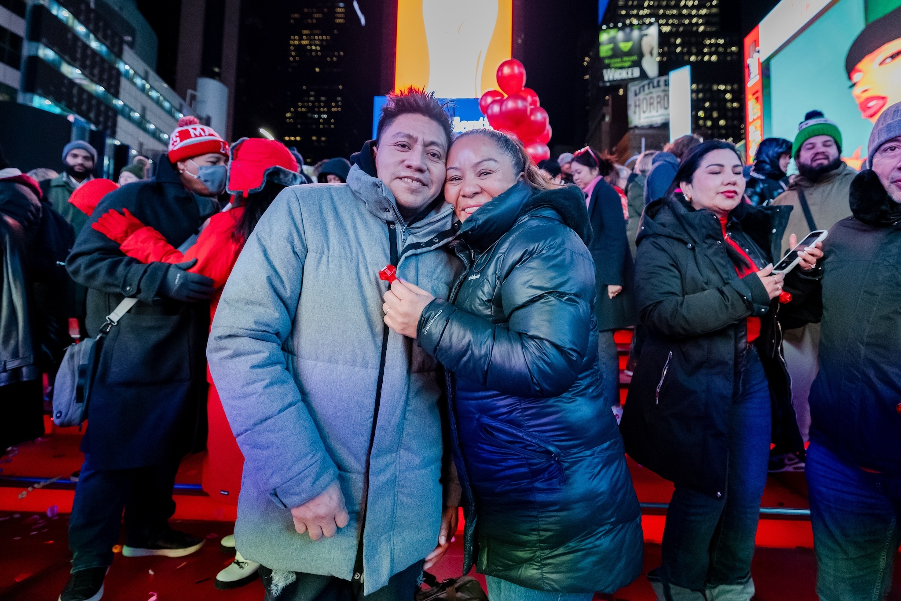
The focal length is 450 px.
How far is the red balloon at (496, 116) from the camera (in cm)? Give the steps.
Endpoints: (495, 99), (495, 130)
Actual size ≈ 40.2 cm
Size in the image = 130 − 99 = 31 px
Depth = focal length × actual size / size in the image = 450 × 40.2 / 31 = 583.5 cm
